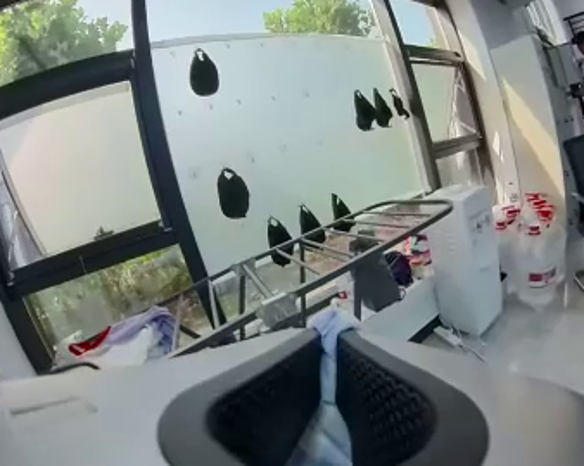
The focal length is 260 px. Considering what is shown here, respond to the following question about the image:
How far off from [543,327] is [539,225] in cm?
60.2

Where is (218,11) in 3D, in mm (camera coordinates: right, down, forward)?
(-453, -1199, 1147)

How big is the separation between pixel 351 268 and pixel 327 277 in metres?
0.067

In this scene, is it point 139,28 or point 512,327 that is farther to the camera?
point 512,327

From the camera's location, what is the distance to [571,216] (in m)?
1.499

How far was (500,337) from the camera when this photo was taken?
1140 mm

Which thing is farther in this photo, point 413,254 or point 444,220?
point 413,254

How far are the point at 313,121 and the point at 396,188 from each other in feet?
2.443

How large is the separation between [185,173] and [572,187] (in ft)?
9.669

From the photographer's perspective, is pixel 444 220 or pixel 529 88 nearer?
pixel 444 220

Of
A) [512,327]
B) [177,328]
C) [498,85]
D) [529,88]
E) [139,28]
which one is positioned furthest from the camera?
[498,85]

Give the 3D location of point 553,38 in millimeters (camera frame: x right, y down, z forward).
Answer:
(5314, -3971, 2854)

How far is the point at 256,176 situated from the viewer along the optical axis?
1336 millimetres

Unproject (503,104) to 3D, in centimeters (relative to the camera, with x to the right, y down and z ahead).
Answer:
(181.5, -109.9, 164.4)

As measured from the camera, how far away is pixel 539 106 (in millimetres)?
1364

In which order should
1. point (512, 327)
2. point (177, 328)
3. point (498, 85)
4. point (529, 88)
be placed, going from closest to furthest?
point (177, 328) < point (512, 327) < point (529, 88) < point (498, 85)

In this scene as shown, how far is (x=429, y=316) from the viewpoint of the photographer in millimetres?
1409

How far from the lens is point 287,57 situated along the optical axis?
1318mm

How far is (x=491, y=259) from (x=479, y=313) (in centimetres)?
30.7

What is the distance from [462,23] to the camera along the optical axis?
5.342ft

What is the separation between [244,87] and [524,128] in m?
2.226

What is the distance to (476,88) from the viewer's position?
71.57 inches

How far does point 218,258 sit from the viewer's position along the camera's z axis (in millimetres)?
1307
